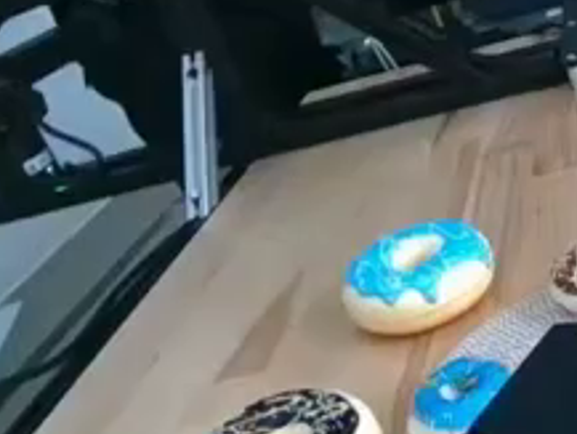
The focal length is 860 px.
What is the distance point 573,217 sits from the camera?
490mm

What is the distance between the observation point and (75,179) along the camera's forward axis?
0.91 m

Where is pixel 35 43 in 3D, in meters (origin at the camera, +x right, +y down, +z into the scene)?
(-0.237, -0.170, 0.936)

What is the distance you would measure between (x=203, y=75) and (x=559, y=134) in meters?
0.32

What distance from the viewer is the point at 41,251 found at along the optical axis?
10.872ft

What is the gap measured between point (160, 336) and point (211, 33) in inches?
12.26

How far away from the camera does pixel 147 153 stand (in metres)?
0.91

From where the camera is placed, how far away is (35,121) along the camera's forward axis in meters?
0.93

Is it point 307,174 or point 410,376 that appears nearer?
point 410,376

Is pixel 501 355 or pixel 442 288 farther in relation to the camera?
pixel 442 288

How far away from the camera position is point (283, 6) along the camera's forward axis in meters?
0.83

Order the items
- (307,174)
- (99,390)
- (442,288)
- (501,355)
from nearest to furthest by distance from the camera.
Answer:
1. (501,355)
2. (442,288)
3. (99,390)
4. (307,174)

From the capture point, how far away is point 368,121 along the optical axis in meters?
0.78

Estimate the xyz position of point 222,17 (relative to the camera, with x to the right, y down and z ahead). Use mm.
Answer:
(-53, -175, 798)

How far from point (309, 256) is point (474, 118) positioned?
0.21 metres

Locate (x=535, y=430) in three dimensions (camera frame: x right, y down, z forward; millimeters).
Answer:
(21, 19, 72)

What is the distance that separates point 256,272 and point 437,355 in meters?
0.20

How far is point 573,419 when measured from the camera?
0.07m

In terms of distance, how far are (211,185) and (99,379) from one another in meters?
0.24

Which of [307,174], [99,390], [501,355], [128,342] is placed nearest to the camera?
[501,355]

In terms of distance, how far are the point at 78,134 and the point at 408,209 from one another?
468 millimetres

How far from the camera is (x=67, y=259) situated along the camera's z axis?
133.59 inches

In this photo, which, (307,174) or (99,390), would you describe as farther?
(307,174)
